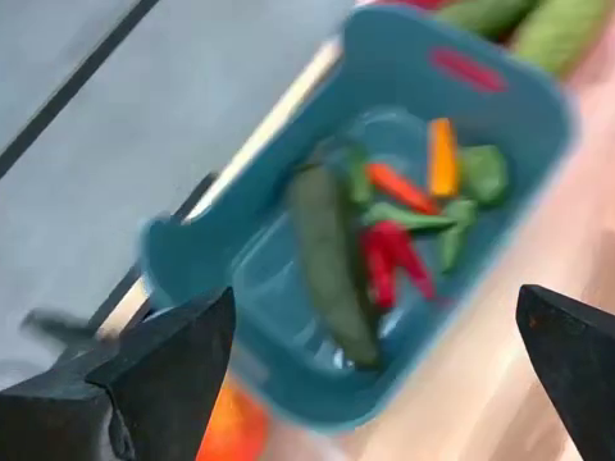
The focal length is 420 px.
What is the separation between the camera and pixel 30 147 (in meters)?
1.43

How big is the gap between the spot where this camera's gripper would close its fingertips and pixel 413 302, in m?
0.15

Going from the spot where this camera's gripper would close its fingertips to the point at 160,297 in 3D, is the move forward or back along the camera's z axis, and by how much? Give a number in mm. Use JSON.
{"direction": "forward", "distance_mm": 89}

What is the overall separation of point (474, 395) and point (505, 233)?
0.343ft

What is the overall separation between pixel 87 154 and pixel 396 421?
55.78 inches

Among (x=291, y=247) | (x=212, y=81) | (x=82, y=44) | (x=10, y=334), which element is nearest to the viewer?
(x=291, y=247)

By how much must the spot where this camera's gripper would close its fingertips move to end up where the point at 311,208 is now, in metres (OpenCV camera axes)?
(-0.015, -0.033, 0.138)

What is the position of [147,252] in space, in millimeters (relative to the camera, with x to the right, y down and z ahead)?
(-77, 11, 208)

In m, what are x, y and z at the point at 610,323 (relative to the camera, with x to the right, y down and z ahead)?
(0.060, 0.018, 0.076)

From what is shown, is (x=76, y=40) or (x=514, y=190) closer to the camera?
(x=514, y=190)

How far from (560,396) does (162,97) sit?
149.8 cm

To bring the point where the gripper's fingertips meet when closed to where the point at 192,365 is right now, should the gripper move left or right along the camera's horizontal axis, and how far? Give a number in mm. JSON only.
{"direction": "left", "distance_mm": 41}

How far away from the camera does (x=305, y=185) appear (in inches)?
9.95

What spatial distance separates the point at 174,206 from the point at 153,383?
124.3 centimetres

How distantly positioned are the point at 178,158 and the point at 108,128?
290 mm

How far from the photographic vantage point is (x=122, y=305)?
27.9 cm

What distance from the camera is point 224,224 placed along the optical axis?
9.94 inches

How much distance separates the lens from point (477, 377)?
229 millimetres

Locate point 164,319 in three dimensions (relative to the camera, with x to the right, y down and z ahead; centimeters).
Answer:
(-2.9, 1.8, 8.7)

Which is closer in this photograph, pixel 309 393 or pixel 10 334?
pixel 309 393

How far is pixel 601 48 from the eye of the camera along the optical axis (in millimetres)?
286

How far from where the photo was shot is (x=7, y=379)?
1.16 m

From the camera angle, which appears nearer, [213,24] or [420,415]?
[420,415]

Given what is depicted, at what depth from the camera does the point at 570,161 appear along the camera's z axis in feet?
0.86

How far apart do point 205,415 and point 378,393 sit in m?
0.11

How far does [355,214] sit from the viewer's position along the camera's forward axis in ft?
0.85

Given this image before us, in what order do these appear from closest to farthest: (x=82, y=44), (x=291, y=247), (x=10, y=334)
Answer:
(x=291, y=247)
(x=10, y=334)
(x=82, y=44)
